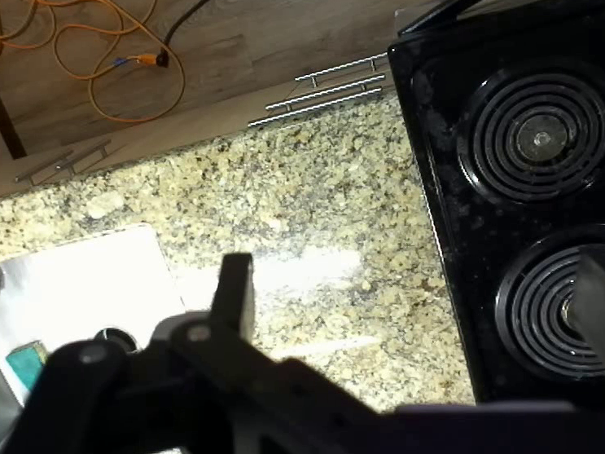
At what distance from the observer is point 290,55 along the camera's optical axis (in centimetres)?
154.3

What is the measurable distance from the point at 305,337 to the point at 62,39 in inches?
46.48

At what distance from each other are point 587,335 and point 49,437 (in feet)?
0.427

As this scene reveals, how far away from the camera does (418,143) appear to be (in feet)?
2.375

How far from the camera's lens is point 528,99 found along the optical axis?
2.228 feet

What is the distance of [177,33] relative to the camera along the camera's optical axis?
61.91 inches

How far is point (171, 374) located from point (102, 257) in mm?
970

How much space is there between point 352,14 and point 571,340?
1.004 meters

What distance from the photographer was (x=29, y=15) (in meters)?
1.607

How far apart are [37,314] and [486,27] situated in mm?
940

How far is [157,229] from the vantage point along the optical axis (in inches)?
34.12

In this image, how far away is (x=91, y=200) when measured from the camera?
854 millimetres

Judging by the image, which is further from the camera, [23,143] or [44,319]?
[23,143]

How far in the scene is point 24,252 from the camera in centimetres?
88.9

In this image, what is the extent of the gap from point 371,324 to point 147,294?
39.6cm

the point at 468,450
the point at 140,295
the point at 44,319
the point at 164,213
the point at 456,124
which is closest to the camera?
the point at 468,450

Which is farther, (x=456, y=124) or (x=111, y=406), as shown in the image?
(x=456, y=124)

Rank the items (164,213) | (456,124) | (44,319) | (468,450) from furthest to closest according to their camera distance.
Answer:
1. (44,319)
2. (164,213)
3. (456,124)
4. (468,450)

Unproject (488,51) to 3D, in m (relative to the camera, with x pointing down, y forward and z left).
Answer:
(-0.196, 0.666, -0.208)

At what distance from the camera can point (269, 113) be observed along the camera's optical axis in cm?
89.9

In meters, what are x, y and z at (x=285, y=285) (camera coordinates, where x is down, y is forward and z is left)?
(0.086, 0.880, 0.025)

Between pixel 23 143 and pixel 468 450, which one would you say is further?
pixel 23 143

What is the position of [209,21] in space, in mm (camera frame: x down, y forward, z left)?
(-535, 1549, 242)
